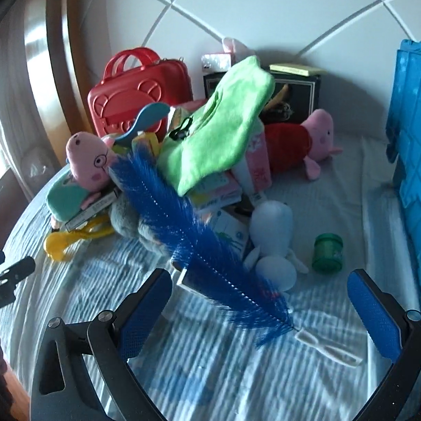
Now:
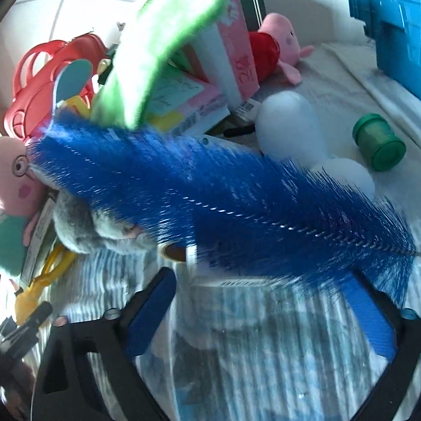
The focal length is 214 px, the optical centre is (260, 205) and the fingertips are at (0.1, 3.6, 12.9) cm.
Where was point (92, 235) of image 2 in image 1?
[134, 230]
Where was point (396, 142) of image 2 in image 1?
[334, 261]
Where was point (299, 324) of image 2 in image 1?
[219, 331]
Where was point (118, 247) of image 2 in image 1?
[146, 244]
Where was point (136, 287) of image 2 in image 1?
[147, 272]
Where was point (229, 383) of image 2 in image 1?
[170, 342]
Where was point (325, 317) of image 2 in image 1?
[234, 335]
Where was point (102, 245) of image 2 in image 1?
[136, 237]
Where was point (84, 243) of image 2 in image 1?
[126, 231]
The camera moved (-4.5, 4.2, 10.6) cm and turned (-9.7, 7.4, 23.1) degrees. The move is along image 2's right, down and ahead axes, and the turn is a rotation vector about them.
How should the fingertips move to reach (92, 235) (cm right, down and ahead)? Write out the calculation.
In image 1: (134, 230)
Lens distortion: too large to triangulate
Depth by eye ≈ 15.3 cm
Right of the camera ≈ -15.6 cm
Down from the camera ≈ 2.8 cm
From the fingertips = (right, down, depth) - fingertips = (-15.6, 2.8, 15.3) - (0.1, 3.6, 12.9) = (-15.7, -0.8, 2.4) cm
Would the fingertips close on that exact spot? no
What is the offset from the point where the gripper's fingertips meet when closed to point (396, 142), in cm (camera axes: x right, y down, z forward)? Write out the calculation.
In image 1: (334, 261)
Lens distortion: too large to triangulate
Depth by eye ≈ 14.7 cm
Right of the camera ≈ 11.5 cm
Down from the camera ≈ -5.3 cm
From the fingertips = (right, down, depth) - fingertips = (11.5, -5.3, 14.7) - (0.1, 3.6, 12.9) = (11.4, -8.9, 1.8) cm
Would the fingertips close on that exact spot? no
